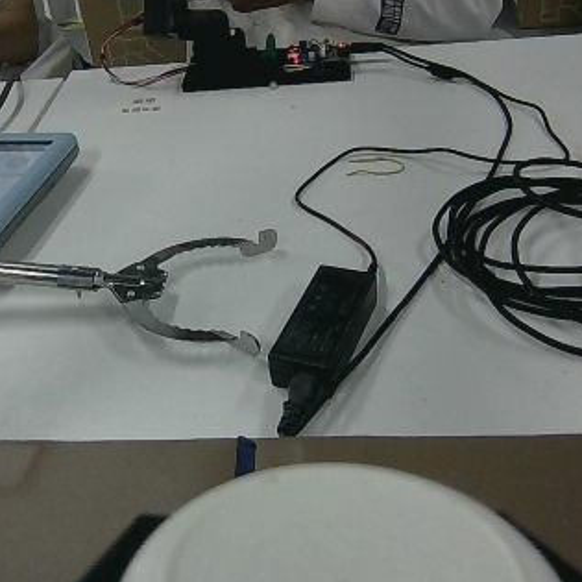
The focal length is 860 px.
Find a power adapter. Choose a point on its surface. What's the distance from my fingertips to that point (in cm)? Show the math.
Where the fingertips would meet: at (316, 542), depth ≈ 16.0 cm
Power adapter: at (316, 342), depth ≈ 57.8 cm
Forward = object depth − fingertip depth = 57.8 − 16.0 = 41.8 cm
Right of the fingertips ≈ 3.1 cm
Down from the fingertips ≈ 1.6 cm
Distance = √(forward² + right² + down²) = √(41.8² + 3.1² + 1.6²) = 41.9 cm
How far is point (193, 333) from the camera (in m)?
0.624
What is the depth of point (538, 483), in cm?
41.0
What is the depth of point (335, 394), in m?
0.575
